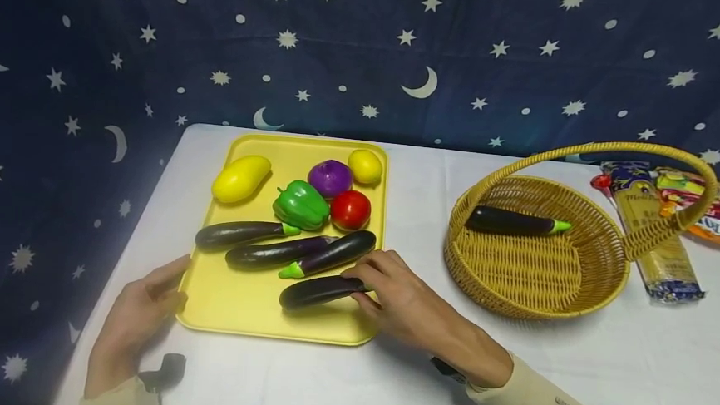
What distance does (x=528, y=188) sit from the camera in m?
0.683

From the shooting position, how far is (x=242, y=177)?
0.660 m

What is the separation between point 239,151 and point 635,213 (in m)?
0.710

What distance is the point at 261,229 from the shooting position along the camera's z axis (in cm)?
61.3

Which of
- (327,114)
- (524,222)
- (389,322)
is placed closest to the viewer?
(389,322)

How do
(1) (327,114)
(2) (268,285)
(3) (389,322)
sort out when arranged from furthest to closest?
(1) (327,114), (2) (268,285), (3) (389,322)

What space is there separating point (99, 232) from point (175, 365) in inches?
9.38

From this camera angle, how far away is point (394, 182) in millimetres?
732

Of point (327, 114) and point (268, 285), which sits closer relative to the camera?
point (268, 285)

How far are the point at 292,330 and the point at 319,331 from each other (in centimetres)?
3.9

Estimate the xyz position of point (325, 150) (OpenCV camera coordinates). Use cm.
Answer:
(-6.7, -10.7, 74.6)

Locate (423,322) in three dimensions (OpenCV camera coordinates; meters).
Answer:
(0.066, 0.139, 0.398)

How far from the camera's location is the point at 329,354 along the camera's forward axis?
1.721 feet

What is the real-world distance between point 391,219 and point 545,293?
27.3cm

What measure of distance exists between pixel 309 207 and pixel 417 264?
0.657 feet

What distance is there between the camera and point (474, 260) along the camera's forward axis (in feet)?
2.109

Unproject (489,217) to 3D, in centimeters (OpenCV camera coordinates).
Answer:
(20.6, 2.8, 64.2)

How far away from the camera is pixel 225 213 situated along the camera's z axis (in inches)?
26.26

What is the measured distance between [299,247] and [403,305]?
0.244m

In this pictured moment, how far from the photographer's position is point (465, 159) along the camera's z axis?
0.797 m

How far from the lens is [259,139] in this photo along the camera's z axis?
2.448 feet

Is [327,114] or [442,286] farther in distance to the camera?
[327,114]
